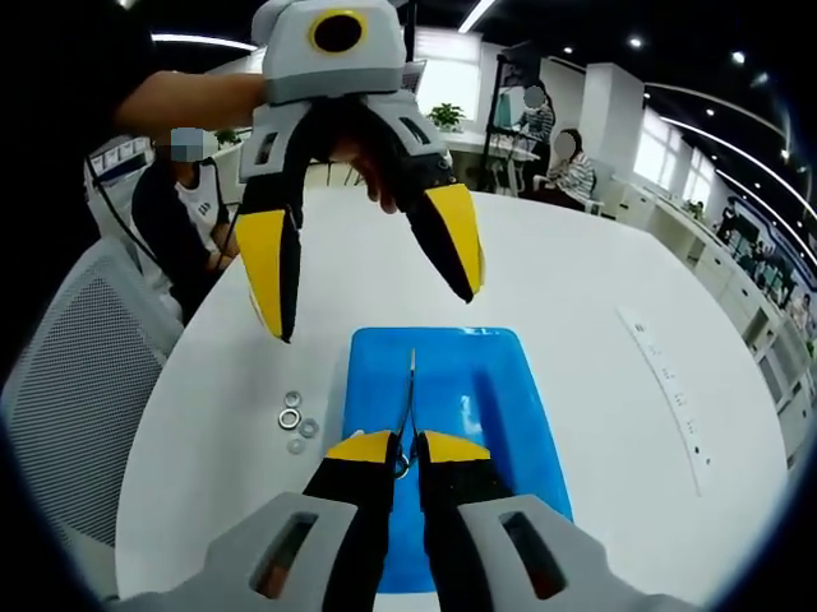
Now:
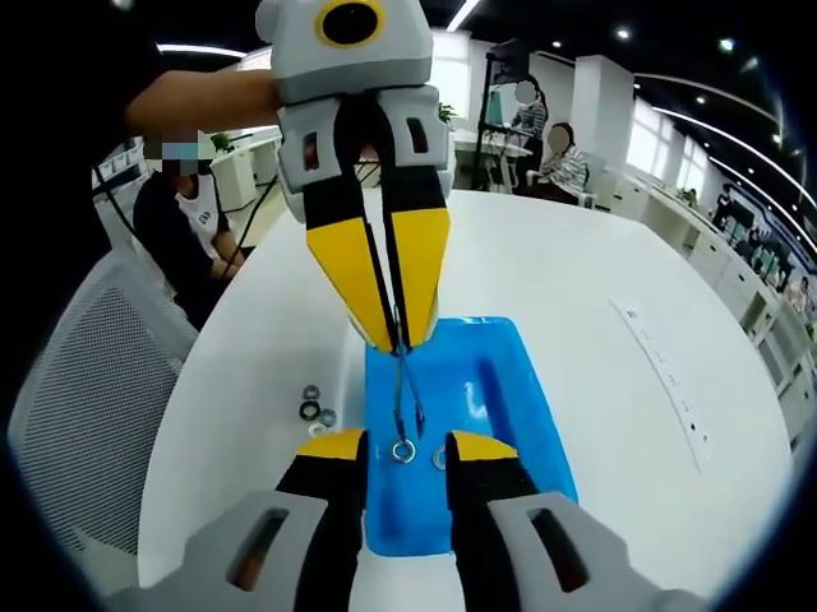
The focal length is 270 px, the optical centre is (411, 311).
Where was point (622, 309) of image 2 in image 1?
[629, 322]
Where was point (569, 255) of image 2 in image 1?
[576, 263]
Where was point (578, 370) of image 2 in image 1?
[582, 386]
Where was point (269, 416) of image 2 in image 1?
[250, 421]
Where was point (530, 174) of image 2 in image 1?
[537, 178]
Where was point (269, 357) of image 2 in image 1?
[254, 358]
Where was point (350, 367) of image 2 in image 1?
[334, 375]
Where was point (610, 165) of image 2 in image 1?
[618, 173]
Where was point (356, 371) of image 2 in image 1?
[340, 380]
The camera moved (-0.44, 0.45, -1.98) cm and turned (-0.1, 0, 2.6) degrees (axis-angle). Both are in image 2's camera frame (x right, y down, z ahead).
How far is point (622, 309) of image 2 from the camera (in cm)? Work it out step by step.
Same point in image 1: (629, 322)
Lens distortion: too large to triangulate
Estimated depth ≈ 32.1 cm
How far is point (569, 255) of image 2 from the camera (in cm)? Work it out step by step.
Same point in image 1: (576, 263)
Lens distortion: too large to triangulate
Estimated depth ≈ 42.9 cm
